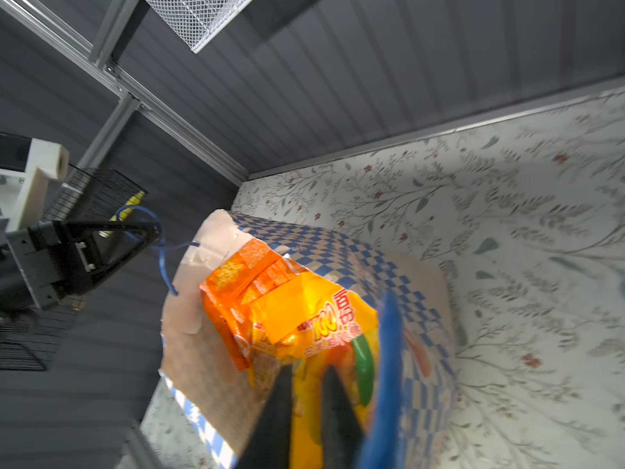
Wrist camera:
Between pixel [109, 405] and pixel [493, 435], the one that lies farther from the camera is pixel [109, 405].
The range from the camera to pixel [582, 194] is 32 centimeters.
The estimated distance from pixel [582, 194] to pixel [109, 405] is 101 centimeters.
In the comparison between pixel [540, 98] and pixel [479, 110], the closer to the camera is pixel [540, 98].
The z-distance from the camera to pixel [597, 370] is 26 centimeters.
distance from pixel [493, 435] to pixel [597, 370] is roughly 12 centimeters
